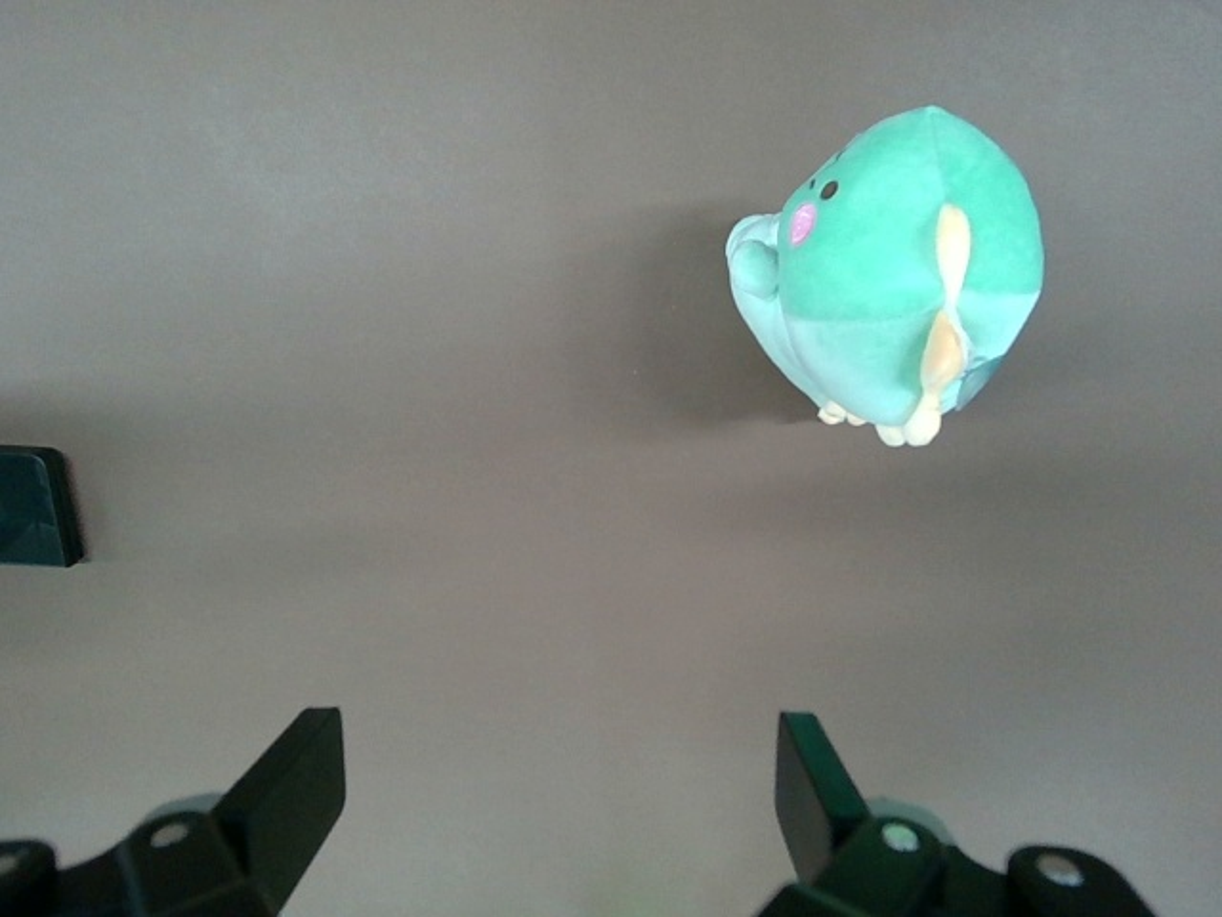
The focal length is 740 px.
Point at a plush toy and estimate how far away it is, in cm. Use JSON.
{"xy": [888, 291], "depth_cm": 27.8}
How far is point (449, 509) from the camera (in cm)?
50.0
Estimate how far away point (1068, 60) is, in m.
0.41
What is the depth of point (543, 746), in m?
0.55
